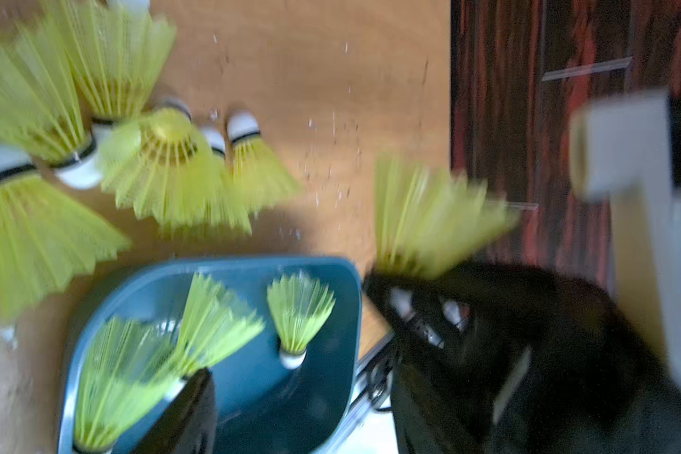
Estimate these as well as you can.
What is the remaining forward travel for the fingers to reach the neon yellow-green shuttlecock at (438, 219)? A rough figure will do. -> 7 centimeters
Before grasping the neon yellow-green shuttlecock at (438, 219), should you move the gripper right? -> yes
